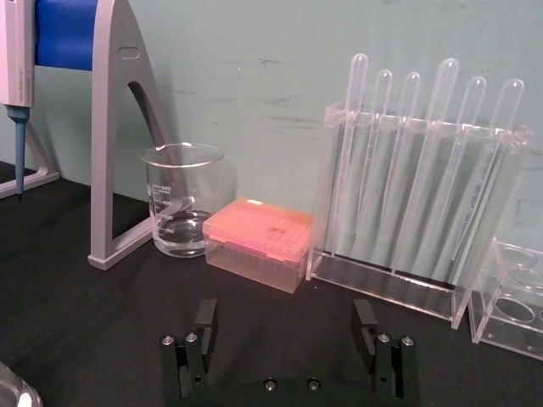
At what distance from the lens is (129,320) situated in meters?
0.30

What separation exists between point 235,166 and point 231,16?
0.564 feet

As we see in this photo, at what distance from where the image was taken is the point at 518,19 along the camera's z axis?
0.867 feet

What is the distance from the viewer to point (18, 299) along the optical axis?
31.9 centimetres

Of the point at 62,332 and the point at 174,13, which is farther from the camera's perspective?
the point at 174,13

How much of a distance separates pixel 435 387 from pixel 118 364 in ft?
0.82

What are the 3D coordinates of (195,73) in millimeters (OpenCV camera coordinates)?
(-90, -159, 406)

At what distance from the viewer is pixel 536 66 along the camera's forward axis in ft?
0.89

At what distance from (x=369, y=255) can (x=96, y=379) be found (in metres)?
0.30

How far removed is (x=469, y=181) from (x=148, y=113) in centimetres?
35.4

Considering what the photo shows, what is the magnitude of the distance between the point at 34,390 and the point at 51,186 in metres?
0.43

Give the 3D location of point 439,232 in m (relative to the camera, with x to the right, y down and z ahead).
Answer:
(0.180, 0.031, 0.353)

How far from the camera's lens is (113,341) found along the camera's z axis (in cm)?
28.1

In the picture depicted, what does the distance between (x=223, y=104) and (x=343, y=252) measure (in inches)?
9.11

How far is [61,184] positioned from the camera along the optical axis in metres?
0.57

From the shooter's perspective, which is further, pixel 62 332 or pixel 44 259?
pixel 44 259

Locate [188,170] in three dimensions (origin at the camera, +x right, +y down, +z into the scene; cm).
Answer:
(-8.3, -3.5, 34.4)

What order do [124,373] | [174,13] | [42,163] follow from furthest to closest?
[42,163]
[174,13]
[124,373]

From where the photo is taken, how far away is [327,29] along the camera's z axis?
1.070 ft

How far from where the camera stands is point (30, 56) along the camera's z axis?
1.144ft

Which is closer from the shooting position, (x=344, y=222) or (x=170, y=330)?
(x=170, y=330)

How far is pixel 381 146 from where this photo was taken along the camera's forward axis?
342mm

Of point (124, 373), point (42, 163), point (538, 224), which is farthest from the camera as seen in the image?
point (42, 163)
